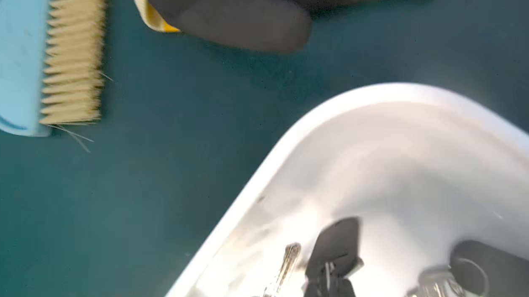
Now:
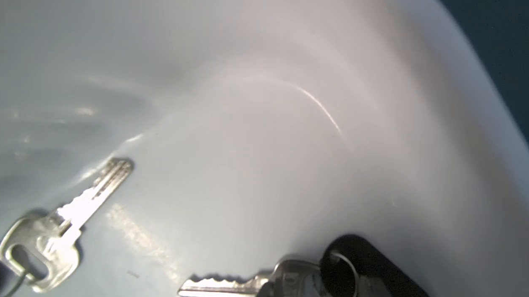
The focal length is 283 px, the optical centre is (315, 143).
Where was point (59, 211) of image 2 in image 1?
[266, 291]
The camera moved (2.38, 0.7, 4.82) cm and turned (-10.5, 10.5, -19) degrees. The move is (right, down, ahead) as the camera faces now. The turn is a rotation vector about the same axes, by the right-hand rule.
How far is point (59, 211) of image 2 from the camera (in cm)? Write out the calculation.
Same point in image 1: (266, 291)
Lens distortion: small, but non-square pixels can throw off triangulation
Estimated depth ~ 9.9 cm
